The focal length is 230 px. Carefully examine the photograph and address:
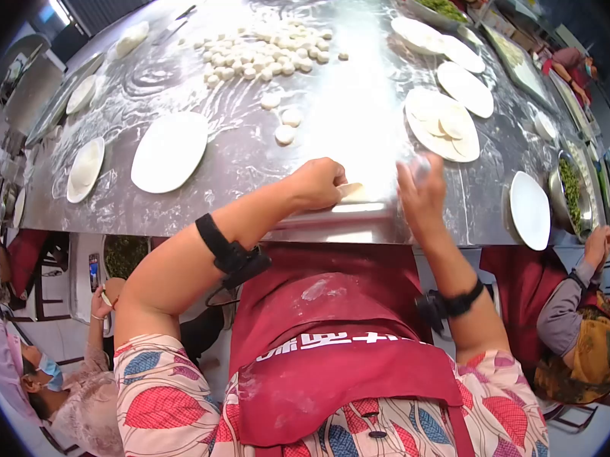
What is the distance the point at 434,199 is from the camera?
271mm

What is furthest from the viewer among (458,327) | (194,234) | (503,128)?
(503,128)

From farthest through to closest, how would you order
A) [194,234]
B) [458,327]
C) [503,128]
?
[503,128] > [458,327] > [194,234]

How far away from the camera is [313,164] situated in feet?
0.946

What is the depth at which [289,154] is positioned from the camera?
39.6cm

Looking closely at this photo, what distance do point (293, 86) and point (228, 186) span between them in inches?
9.96

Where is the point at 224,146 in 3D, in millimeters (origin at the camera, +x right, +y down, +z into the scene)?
(-151, -153, 400)

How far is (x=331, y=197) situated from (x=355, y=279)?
0.210 meters

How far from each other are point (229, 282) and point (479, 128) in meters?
0.626

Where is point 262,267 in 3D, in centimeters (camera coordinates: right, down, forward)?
(-5.6, 5.1, 30.1)

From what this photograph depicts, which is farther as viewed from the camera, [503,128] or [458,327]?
[503,128]

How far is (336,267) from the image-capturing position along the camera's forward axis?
42.3 cm

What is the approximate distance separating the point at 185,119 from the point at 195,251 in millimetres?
333

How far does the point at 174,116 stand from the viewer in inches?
15.86

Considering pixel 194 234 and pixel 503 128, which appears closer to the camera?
pixel 194 234

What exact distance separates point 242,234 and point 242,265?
52mm

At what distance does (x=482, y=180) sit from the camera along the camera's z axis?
391 mm

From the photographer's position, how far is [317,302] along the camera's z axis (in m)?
0.349

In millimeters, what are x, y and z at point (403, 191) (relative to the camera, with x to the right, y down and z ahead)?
(135, -51, 296)

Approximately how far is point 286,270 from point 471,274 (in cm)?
31.5

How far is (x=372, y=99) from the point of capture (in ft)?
1.366

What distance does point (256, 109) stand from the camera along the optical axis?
414mm
